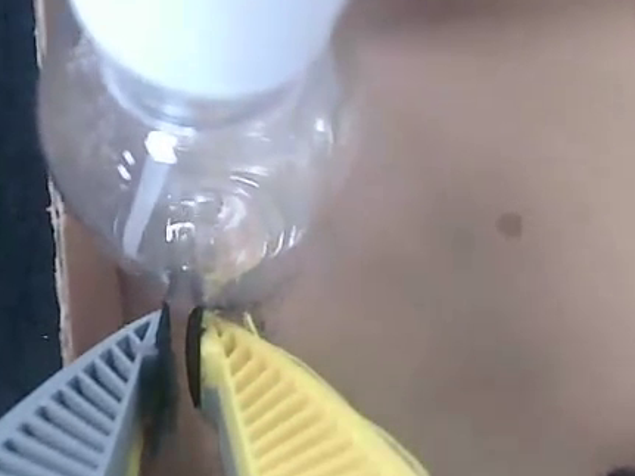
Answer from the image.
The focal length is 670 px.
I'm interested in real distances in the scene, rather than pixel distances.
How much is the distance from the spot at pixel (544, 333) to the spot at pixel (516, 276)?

1.6 cm

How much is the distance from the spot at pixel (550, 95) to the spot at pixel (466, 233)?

4.8 cm

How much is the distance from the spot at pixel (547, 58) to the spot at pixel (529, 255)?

5.8 cm

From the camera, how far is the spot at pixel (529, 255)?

18.4 cm

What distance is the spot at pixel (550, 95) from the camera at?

19.6 cm

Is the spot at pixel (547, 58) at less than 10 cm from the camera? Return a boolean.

false

